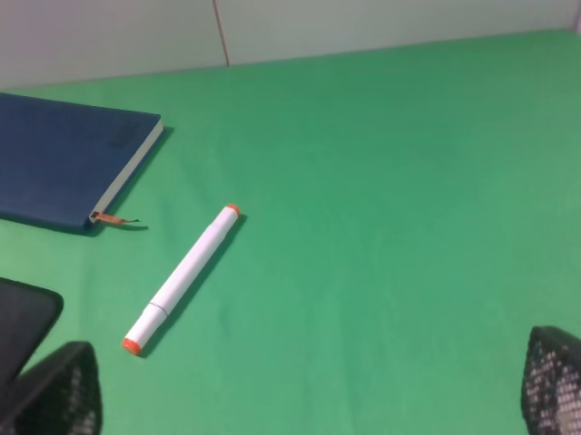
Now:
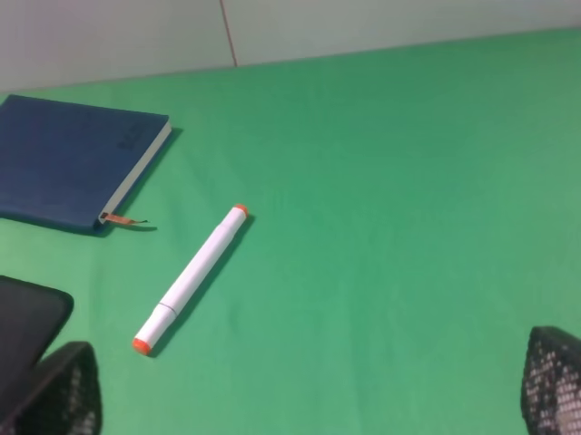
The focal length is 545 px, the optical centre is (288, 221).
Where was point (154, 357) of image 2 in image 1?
[145, 357]
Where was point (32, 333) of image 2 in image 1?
[21, 332]
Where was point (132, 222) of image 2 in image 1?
[122, 221]
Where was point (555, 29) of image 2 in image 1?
[546, 30]
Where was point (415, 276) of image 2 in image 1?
[406, 276]
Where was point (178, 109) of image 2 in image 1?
[169, 107]
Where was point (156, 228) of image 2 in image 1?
[147, 228]
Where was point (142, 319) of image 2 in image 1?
[132, 319]
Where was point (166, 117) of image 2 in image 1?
[158, 116]
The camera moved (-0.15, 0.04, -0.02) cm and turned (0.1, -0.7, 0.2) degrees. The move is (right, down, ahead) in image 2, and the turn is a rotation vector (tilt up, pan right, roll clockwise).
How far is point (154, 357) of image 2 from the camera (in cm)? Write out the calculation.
Match in image 1: (145, 357)
Lens distortion: small
With the camera's turn undone = (145, 357) rotated by (-0.1, 0.7, -0.2) degrees = (153, 358)
Disparity in x = 153 - 154 = -1 px, too small to triangulate
Estimated depth ≈ 40.8 cm
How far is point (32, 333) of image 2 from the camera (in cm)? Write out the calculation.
Match in image 1: (21, 332)
Lens distortion: small
With the camera's turn undone = (21, 332) rotated by (-0.1, 0.7, -0.2) degrees = (30, 333)
Disparity in x = 30 - 32 = -2 px, too small to triangulate
Estimated depth ≈ 43.5 cm
